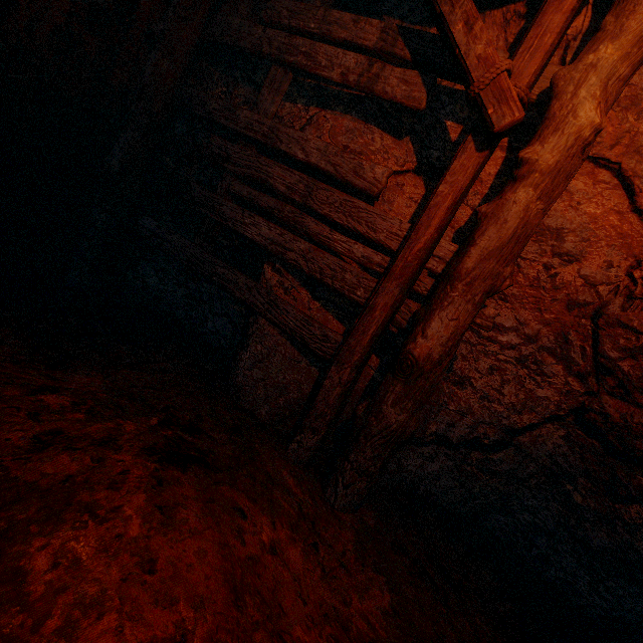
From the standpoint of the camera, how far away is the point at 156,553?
1311mm

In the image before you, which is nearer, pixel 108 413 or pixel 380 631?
pixel 380 631

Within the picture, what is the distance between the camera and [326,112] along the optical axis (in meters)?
3.00

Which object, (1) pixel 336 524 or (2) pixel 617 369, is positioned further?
(2) pixel 617 369

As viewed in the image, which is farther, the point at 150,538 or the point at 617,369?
the point at 617,369

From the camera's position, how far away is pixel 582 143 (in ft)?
6.07

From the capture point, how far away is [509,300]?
2.73 m

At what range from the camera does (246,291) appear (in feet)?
9.67

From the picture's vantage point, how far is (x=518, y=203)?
1.94m

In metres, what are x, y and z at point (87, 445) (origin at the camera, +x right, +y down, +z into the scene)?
(-1.19, 0.63, 1.64)

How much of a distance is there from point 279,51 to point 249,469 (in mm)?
3455

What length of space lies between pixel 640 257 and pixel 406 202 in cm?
174

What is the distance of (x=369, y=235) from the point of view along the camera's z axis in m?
2.56

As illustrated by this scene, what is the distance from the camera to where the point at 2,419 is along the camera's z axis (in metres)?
1.56

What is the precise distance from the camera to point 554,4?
1945 mm

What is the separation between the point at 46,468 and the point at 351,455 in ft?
5.67

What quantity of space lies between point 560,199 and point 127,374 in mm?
3595

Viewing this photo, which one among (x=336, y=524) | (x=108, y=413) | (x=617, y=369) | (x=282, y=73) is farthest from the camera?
(x=282, y=73)

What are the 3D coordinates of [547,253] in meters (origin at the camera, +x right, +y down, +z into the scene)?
(1.80, -0.54, 2.56)

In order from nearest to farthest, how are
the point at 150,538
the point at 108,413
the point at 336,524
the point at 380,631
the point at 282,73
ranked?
the point at 150,538, the point at 380,631, the point at 108,413, the point at 336,524, the point at 282,73

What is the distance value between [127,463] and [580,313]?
3261 mm

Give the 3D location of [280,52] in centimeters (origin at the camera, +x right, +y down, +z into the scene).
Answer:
(-36, -238, 285)

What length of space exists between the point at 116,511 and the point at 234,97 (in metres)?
3.82
